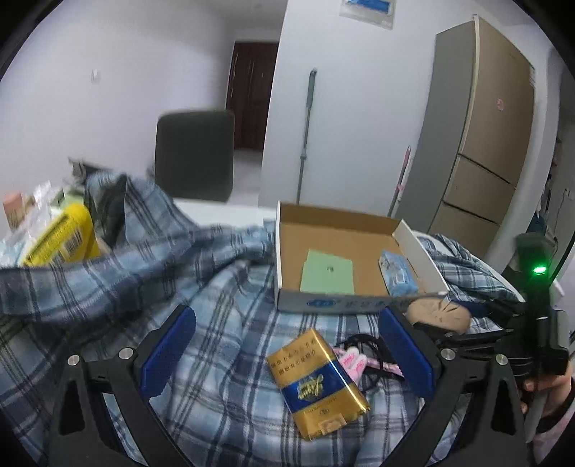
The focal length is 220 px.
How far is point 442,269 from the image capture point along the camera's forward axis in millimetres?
328

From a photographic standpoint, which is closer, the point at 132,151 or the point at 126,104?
the point at 126,104

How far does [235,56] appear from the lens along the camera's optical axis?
2.740m

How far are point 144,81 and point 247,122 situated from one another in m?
2.330

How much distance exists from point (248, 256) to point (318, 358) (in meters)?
0.159

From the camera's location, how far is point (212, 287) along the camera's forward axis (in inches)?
8.45

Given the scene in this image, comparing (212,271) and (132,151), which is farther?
(132,151)

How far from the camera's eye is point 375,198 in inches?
54.37

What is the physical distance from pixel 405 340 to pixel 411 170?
4.763 feet

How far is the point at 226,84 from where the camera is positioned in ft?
10.070

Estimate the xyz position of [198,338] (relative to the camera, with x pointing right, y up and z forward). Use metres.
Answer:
(-0.085, -0.092, 0.185)

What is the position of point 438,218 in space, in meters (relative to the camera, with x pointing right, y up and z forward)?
(0.738, 0.116, 0.896)

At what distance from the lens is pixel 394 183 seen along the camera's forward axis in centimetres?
130.1

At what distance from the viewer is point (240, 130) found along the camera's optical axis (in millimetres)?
3526

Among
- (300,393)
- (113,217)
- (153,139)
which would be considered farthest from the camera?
(153,139)

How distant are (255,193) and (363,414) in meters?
2.353

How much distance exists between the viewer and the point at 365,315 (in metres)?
0.247
